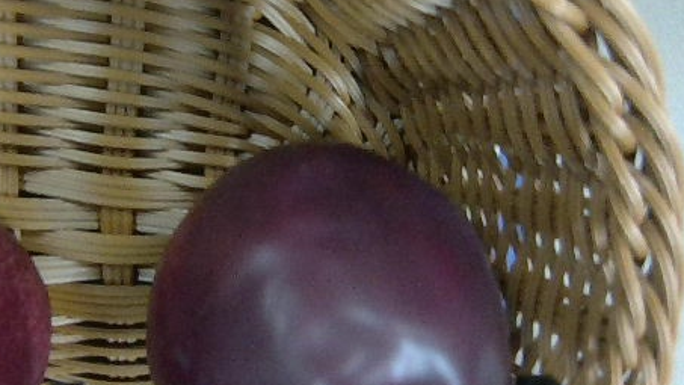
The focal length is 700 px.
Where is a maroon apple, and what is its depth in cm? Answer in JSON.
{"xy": [329, 326], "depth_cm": 12.8}
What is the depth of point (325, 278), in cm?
13.2
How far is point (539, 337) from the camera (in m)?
0.170
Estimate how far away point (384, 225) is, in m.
0.139
